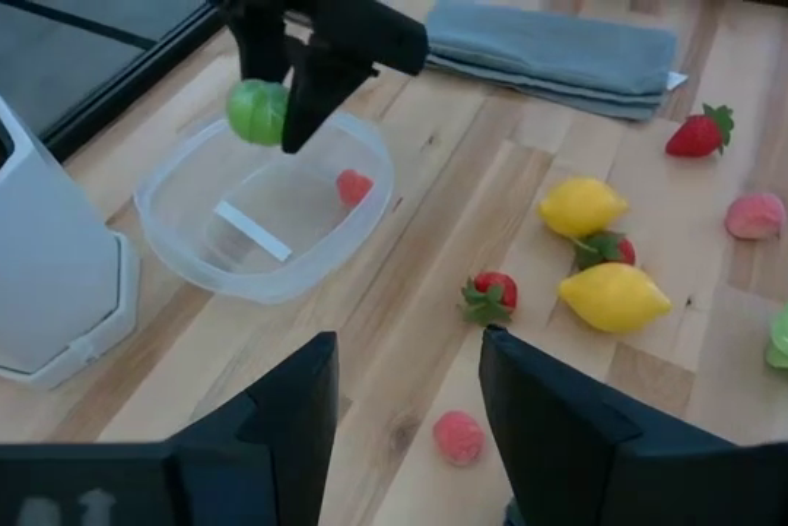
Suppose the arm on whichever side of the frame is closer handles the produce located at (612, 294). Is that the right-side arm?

yes

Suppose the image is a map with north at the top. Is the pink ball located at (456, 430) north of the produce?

no

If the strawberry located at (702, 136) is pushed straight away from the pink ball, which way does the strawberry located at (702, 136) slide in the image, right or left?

right

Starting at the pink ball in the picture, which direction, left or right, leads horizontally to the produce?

right

